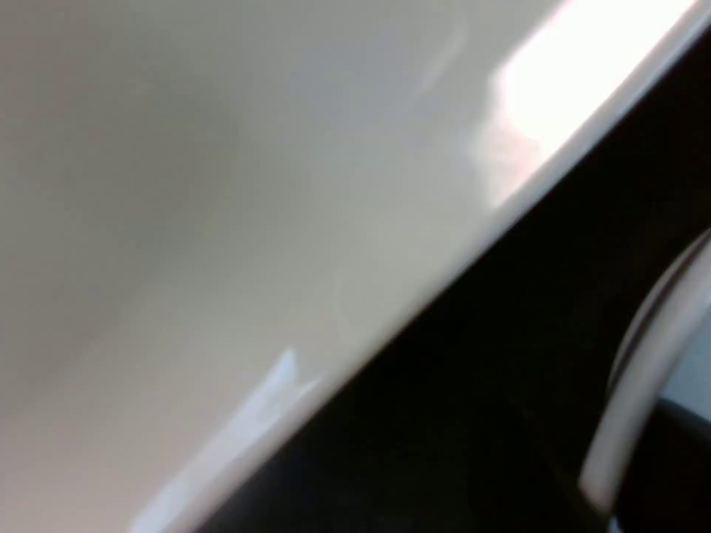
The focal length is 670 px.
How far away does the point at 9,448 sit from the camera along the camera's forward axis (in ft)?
0.32

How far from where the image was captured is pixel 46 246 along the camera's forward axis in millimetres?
99

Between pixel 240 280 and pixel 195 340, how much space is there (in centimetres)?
1.1

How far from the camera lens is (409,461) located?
0.13 metres

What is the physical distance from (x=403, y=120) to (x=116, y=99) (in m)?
0.04

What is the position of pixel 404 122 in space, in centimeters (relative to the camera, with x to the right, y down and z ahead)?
(0.8, -2.2, 10.5)

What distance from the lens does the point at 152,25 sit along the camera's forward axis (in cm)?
9.4

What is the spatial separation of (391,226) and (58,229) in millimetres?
51

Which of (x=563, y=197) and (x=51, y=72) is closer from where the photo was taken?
(x=51, y=72)

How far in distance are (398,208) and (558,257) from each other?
4.0 cm

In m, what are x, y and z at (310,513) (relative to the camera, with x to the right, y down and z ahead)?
(-0.009, 0.049, 0.132)

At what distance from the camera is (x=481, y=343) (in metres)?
0.13

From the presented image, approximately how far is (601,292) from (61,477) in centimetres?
10.1

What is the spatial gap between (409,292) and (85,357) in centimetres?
5.1

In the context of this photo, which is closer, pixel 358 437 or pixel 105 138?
pixel 105 138

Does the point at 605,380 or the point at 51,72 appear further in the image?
the point at 605,380

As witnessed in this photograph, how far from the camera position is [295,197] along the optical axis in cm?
10.5

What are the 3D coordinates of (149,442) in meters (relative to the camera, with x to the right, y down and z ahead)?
(-0.030, 0.026, 0.098)

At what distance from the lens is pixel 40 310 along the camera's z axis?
0.10 meters

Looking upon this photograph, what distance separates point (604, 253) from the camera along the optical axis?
0.432 ft

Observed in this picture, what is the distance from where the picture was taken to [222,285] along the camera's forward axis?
0.10m
